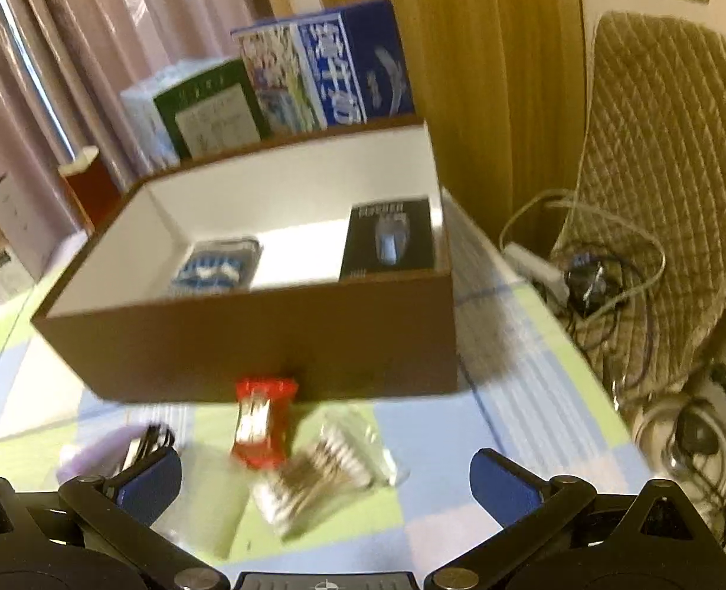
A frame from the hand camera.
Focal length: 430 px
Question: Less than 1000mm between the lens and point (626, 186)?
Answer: Yes.

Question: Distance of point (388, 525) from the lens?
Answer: About 246mm.

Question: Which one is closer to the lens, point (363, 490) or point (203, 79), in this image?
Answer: Point (363, 490).

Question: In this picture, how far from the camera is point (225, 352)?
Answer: About 296mm.

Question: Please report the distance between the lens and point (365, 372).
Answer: About 299mm.

